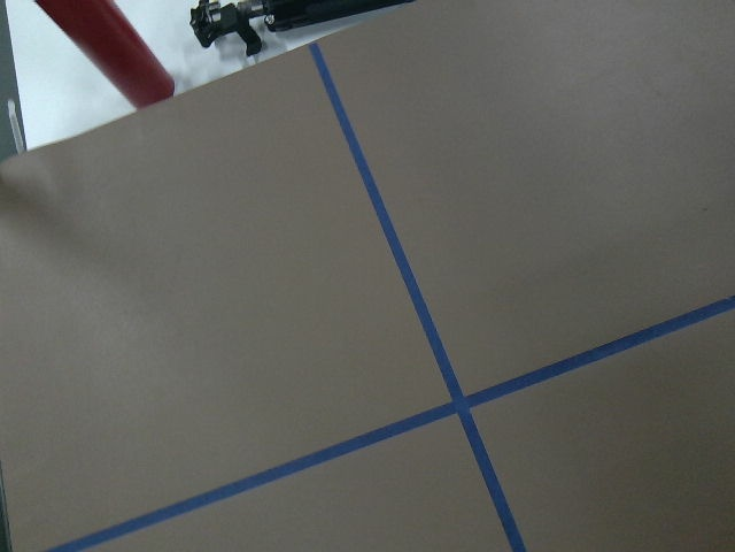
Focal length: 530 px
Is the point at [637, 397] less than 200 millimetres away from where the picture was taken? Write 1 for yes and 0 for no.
0
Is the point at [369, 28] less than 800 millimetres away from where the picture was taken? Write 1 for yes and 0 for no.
1
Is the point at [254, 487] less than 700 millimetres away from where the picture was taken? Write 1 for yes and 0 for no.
1
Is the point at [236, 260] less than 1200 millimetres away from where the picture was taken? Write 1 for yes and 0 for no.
1
